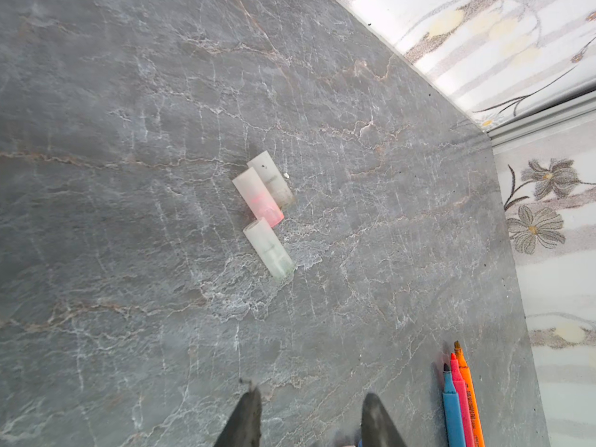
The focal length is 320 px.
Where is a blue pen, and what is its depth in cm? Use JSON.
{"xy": [450, 399], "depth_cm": 30.9}
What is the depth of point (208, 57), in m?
0.197
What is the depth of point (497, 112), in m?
0.666
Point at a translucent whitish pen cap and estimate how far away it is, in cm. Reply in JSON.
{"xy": [269, 248], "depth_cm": 18.7}
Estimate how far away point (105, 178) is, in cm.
14.4
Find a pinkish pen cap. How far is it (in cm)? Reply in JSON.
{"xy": [250, 185], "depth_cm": 18.8}
